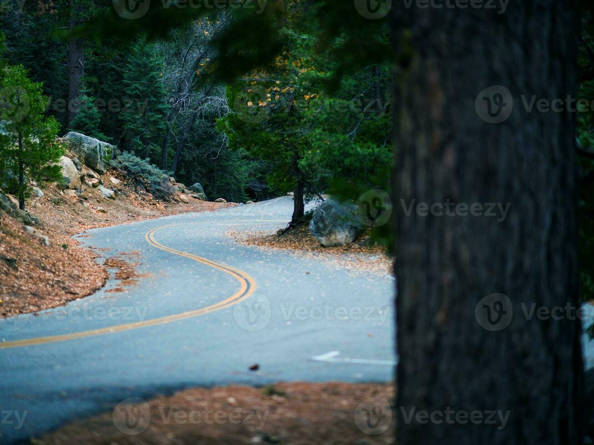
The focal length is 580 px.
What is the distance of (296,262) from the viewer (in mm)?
17817

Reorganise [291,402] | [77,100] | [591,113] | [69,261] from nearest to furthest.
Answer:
[291,402] < [591,113] < [69,261] < [77,100]

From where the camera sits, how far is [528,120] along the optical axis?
3416mm

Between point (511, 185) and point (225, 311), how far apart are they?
8492 mm

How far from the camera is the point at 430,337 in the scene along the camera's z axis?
336cm

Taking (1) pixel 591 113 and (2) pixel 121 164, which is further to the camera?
(2) pixel 121 164

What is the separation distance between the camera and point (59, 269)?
14937 millimetres

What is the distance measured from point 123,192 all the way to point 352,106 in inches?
910

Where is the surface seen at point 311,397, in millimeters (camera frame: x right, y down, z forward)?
(136, 1651, 5517)

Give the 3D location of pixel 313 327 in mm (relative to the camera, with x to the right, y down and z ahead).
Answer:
(279, 1743, 9744)

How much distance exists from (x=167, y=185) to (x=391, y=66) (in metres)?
28.0

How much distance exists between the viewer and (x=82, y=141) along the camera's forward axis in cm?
3570

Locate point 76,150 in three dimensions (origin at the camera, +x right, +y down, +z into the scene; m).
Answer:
(-13.51, -4.43, 35.47)

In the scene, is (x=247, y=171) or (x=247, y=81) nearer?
(x=247, y=81)

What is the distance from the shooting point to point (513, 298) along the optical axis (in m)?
3.35

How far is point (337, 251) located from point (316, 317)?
352 inches

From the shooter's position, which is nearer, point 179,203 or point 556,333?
point 556,333

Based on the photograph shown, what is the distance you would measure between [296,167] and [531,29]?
63.2 ft

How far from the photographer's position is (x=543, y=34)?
3473mm

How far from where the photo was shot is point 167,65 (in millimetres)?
48725

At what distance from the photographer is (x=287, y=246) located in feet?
70.1

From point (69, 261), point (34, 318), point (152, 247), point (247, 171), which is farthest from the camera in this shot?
point (247, 171)

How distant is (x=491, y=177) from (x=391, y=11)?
129 centimetres
